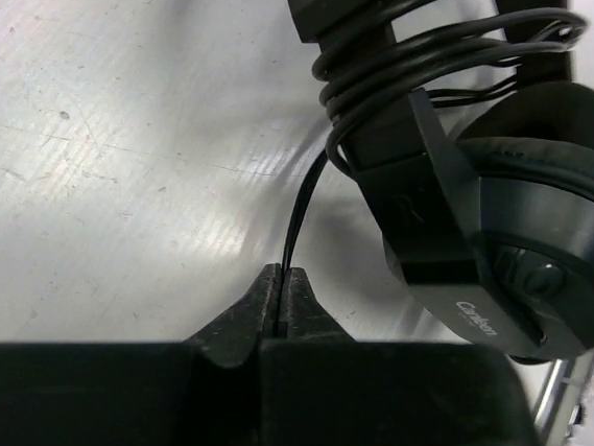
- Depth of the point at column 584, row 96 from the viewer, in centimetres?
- Around 13.1 centimetres.
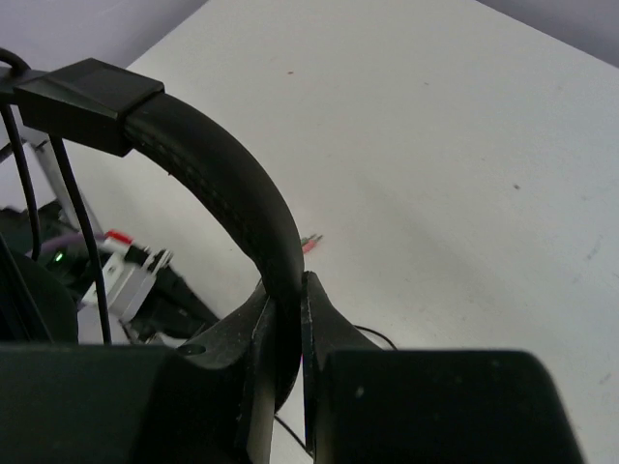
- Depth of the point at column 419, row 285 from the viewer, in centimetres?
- Around 46.1 centimetres.
